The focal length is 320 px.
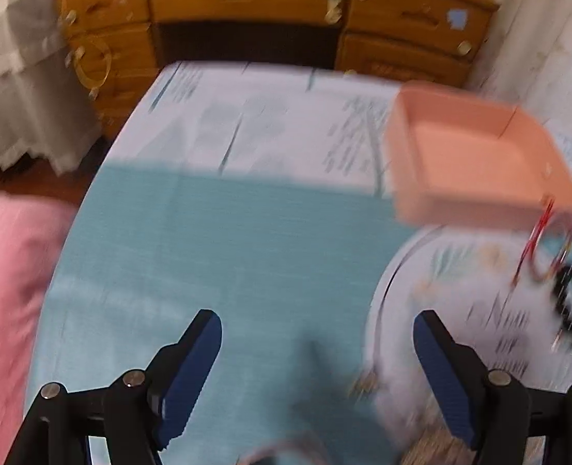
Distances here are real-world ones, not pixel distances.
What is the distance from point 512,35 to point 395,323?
0.684 metres

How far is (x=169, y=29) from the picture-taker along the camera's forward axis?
0.701 m

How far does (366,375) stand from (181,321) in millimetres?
121

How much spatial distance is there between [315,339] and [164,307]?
10.0 cm

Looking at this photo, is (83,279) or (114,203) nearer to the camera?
(83,279)

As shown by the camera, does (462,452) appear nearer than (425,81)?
Yes

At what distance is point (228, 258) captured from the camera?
216mm

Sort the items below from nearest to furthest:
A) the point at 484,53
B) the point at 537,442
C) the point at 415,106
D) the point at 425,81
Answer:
the point at 537,442 → the point at 415,106 → the point at 484,53 → the point at 425,81

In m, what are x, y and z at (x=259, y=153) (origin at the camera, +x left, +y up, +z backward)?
(0.023, 0.067, -0.265)

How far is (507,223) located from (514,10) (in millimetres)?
606

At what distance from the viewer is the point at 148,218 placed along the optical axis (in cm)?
23.1

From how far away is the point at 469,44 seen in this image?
1.906 ft

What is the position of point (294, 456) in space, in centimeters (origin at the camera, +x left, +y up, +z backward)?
(-0.2, -13.0, -15.1)

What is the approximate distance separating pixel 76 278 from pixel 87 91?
44.16 inches

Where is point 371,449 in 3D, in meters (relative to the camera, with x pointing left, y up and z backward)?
(-0.047, -0.131, -0.152)

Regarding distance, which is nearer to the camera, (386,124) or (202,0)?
(386,124)

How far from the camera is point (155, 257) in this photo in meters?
0.215

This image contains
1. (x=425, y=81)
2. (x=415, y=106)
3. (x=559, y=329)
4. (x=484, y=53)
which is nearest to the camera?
(x=559, y=329)

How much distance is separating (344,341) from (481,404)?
0.130 metres

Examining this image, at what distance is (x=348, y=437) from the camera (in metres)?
0.157

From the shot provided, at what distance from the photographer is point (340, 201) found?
0.795ft

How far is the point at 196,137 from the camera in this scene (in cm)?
27.6

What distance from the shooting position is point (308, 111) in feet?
0.974
